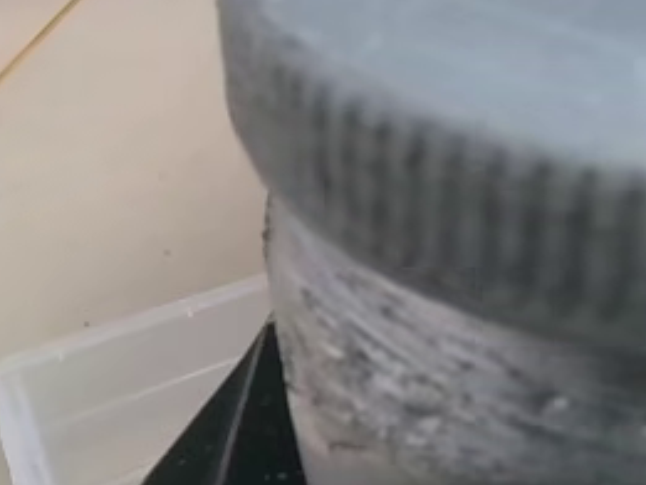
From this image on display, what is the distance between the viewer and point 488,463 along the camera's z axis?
0.053m

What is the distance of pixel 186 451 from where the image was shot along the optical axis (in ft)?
0.238

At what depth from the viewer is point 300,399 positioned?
6.1 centimetres

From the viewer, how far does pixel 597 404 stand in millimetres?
50

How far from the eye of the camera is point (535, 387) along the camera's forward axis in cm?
5.1

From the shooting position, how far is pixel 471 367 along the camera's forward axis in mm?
52

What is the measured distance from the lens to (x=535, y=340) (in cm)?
5.0

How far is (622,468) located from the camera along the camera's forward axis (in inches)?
1.98
